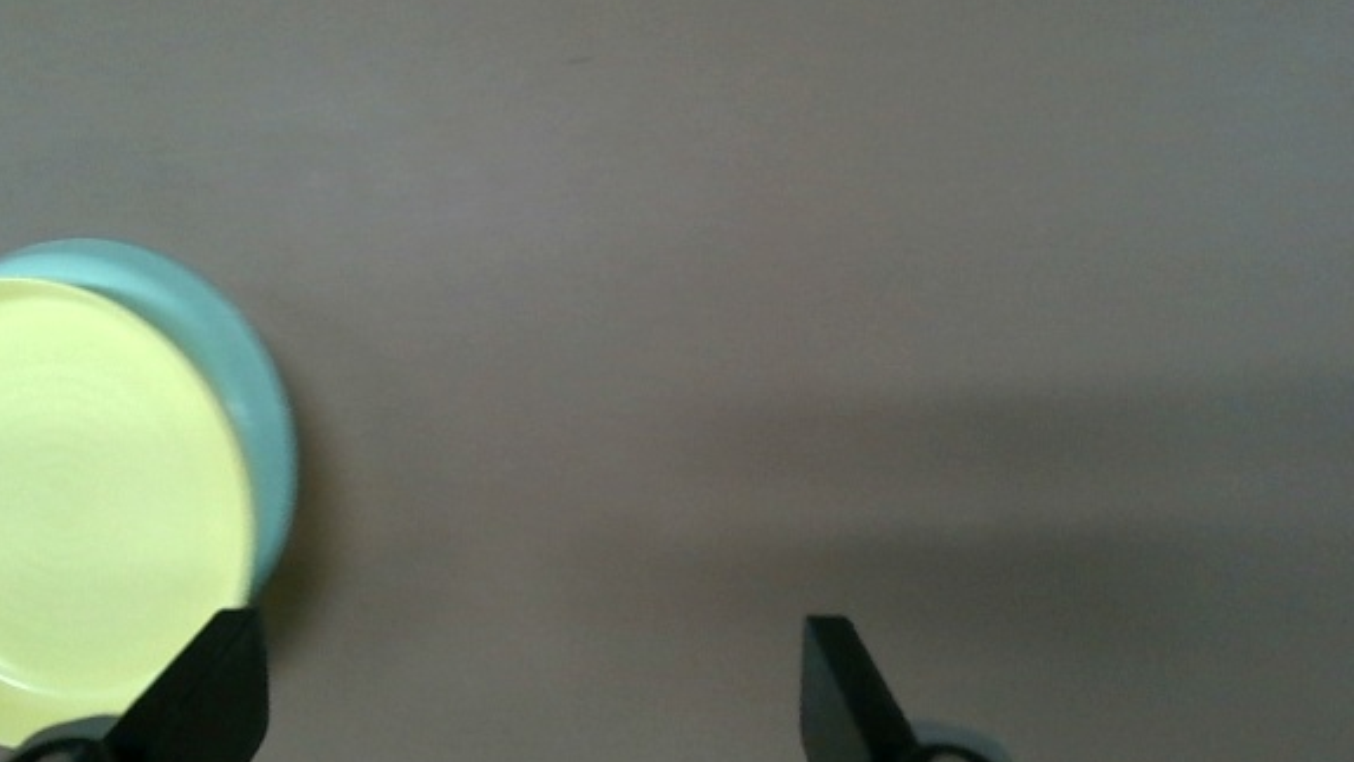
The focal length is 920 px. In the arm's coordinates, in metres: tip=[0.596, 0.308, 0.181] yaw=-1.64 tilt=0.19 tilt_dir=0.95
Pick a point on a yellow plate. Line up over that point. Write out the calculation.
Yellow plate: pixel (50, 515)
Spot straight below the gripper: (652, 451)
Gap right in the image ≈ -0.237 m
Gap up in the image ≈ -0.025 m
Image right, in the arm's axes = (cos(yaw), sin(yaw)) = (cos(-1.64), sin(-1.64)) = (-0.069, -0.998)
Image up, in the arm's axes = (-sin(yaw), cos(yaw)) = (0.998, -0.069)
Move = gap right · image right + gap up · image up = -0.237 · (-0.069, -0.998) + (-0.025) · (0.998, -0.069) = (-0.009, 0.238) m
New position = tip + move = (0.596, 0.308) + (-0.009, 0.238) = (0.587, 0.546) m
Distance to move = √((-0.009)² + 0.238²) = 0.238 m
Lined up before moving (within 0.02 m)? 0.238 ≥ 0.02, so no
